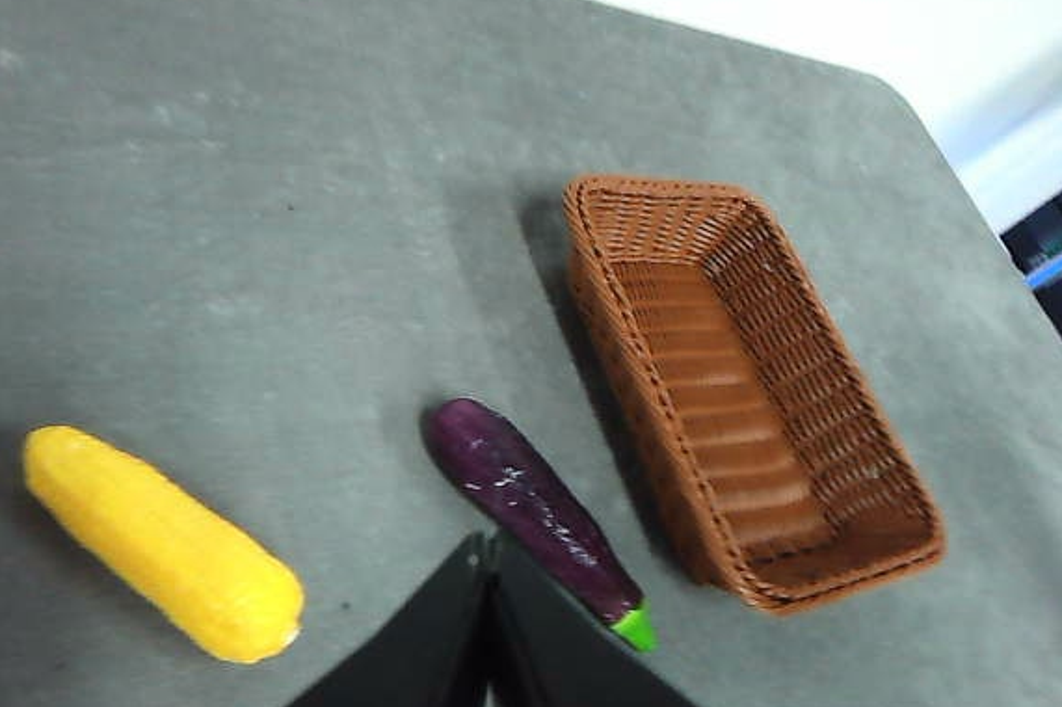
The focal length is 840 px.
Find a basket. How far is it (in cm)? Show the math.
Location: (796, 505)
Edge pixels: (611, 177), (842, 596)
Size in pixels = √((842 - 611)² + (596 - 177)²) = 478 px
Real size ≈ 28.9 cm
Depth = focal length · real size / size in pixels = 840 · 28.9 / 478 = 50.8 cm
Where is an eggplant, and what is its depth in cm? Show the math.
Location: (486, 458)
Edge pixels: (437, 409), (648, 619)
Size in pixels = √((648 - 437)² + (619 - 409)²) = 298 px
Real size ≈ 15.6 cm
Depth = focal length · real size / size in pixels = 840 · 15.6 / 298 = 44.0 cm
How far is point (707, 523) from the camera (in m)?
0.439
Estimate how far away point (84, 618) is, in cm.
34.0
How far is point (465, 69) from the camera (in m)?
0.652
